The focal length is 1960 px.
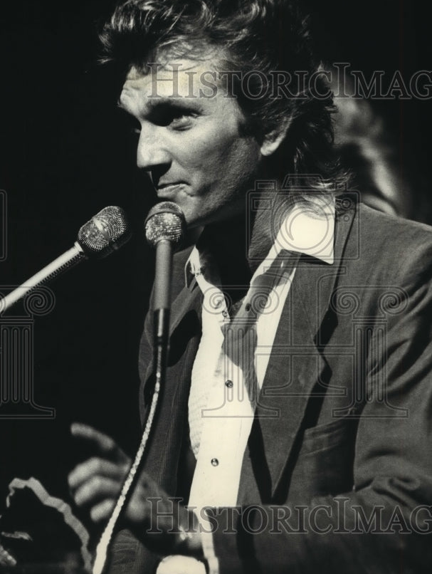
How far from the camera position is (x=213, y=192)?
6800 mm

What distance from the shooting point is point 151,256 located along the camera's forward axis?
6.96 metres

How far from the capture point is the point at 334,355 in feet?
21.7

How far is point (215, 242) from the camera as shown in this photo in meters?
6.90

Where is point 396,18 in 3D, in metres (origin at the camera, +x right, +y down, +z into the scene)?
(0.65, -0.96, 7.01)

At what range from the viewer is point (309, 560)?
21.4ft

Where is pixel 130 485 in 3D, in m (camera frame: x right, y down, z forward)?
(-0.29, 0.68, 6.67)

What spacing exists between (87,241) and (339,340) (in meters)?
0.94

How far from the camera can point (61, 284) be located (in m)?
6.90

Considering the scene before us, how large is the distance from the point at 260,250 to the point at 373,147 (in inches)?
21.4

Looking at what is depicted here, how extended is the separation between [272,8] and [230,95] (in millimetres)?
354

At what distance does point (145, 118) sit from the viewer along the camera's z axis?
6.91m

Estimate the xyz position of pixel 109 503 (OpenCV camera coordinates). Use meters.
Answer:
(-0.37, 0.75, 6.75)

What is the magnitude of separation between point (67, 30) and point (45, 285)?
0.95m

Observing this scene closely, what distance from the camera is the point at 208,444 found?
22.0 ft

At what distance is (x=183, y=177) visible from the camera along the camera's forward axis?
6809mm

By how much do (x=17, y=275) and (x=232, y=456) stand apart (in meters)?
1.05

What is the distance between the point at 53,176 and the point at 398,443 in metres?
1.63
